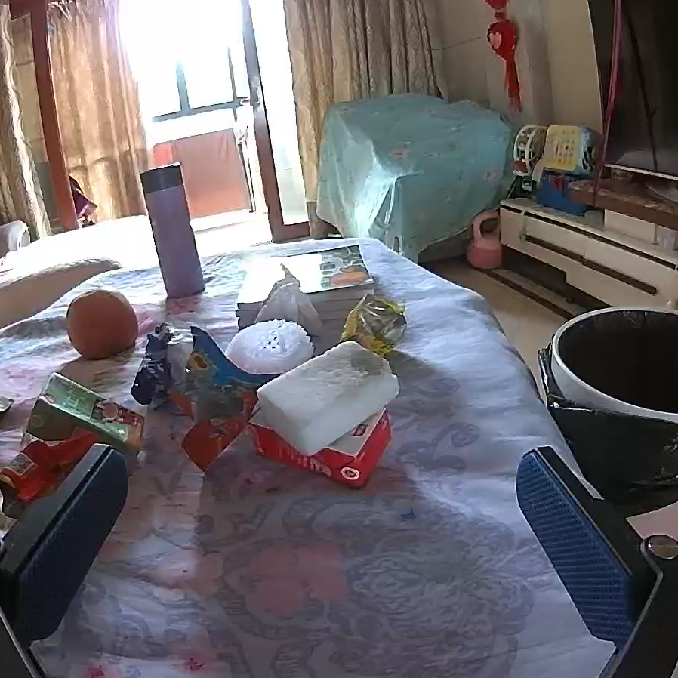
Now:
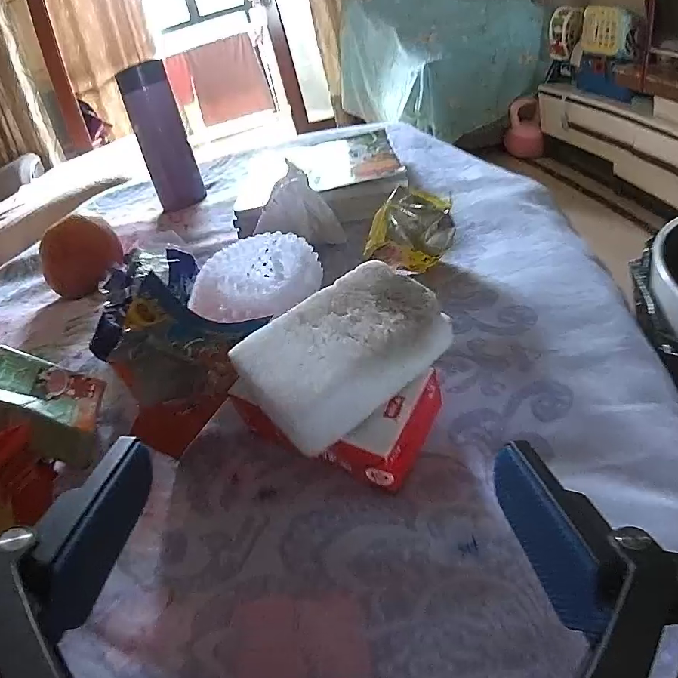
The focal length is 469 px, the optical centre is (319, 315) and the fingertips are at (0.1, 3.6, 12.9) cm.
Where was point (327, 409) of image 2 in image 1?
[320, 424]
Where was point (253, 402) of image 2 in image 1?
[266, 426]
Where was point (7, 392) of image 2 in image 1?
[75, 412]
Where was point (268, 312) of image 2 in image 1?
[277, 370]
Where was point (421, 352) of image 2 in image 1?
[379, 396]
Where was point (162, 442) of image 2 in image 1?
[197, 456]
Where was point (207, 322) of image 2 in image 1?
[240, 372]
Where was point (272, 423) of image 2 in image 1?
[280, 438]
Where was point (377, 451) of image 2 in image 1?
[348, 453]
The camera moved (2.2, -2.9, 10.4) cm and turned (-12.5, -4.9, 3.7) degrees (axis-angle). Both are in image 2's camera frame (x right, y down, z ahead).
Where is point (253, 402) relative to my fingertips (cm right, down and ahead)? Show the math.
Match in image 1: (266, 426)
Lens distortion: small
Corrected for the turn = (266, 426) rotated by (12.5, 4.9, -3.7) degrees = (311, 323)
Parallax in y = 323 - 402 = -79 px
Pixels from centre = 323 - 315 = 8 px
Depth = (focal length × move down - pixels from centre × move ahead) / parallax = (469 × (-2.9) - 8 × 10.4) / (-79) = (-1360.1 - 83.2) / (-79) = -1443.3 / (-79) = 18.3 cm
Right of the camera = (x - centre x) × depth / focal length = (253 - 319) × 18.3 / 469 = -2.6 cm
Down from the camera = (y - centre y) × depth / focal length = (402 - 315) × 18.3 / 469 = 3.4 cm
Offset = (right, down, depth) - fingertips = (-2.6, 3.4, 18.3) - (0.1, 3.6, 12.9) = (-2.7, -0.2, 5.4) cm
Would the fingertips close on that exact spot? no
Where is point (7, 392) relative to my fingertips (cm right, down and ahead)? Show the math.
Match in image 1: (75, 412)
Lens distortion: too large to triangulate
Estimated depth ≈ 20.7 cm
Right of the camera ≈ -16.7 cm
Down from the camera ≈ 4.1 cm
Offset = (right, down, depth) - fingertips = (-16.7, 4.1, 20.7) - (0.1, 3.6, 12.9) = (-16.8, 0.5, 7.8) cm
Would the fingertips close on that exact spot? no
